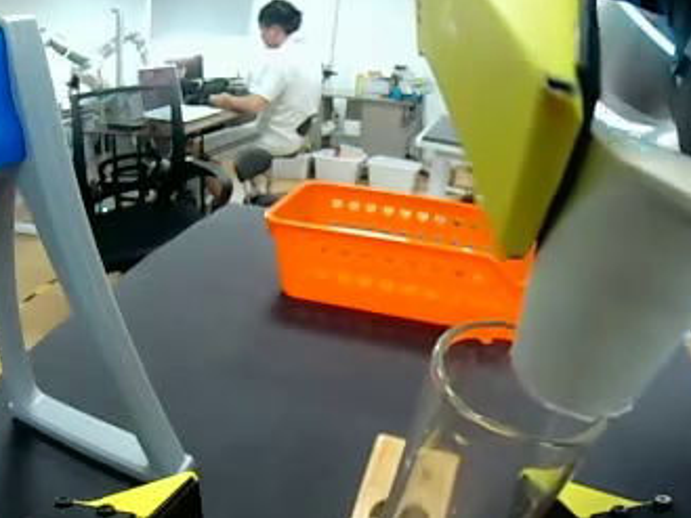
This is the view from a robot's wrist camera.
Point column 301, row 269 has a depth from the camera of 441 mm.
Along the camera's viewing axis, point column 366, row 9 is 4573 mm out.
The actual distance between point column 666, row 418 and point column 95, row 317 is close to 460 mm.
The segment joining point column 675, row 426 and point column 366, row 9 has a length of 5243 mm.
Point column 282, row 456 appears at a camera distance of 272 mm.
